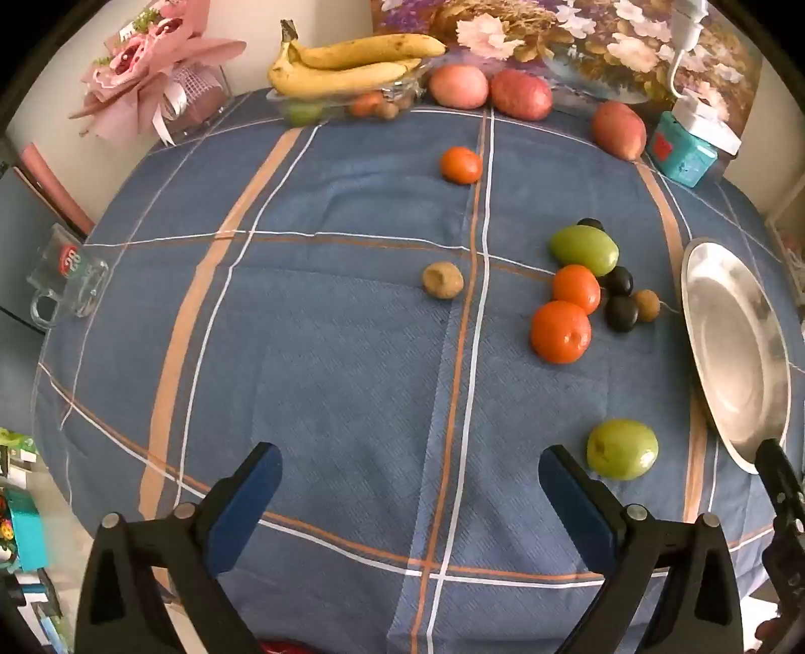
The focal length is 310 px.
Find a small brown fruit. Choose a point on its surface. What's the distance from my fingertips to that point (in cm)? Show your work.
Where the fingertips would meet: at (406, 433), depth: about 13.1 cm
Small brown fruit: at (443, 280), depth: about 19.5 cm
Forward = object depth - fingertip depth = 19.5 - 13.1 = 6.4 cm
Right of the fingertips: about 2.3 cm
Down from the fingertips: about -8.1 cm
Straight-line distance = sqrt(forward^2 + right^2 + down^2) = sqrt(6.4^2 + 2.3^2 + (-8.1)^2) = 10.6 cm
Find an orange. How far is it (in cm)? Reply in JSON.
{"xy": [560, 325], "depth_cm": 16.8}
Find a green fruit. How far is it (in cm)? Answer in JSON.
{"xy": [622, 448], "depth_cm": 14.2}
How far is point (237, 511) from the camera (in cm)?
6.8
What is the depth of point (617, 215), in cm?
22.7
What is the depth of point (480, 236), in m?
0.225
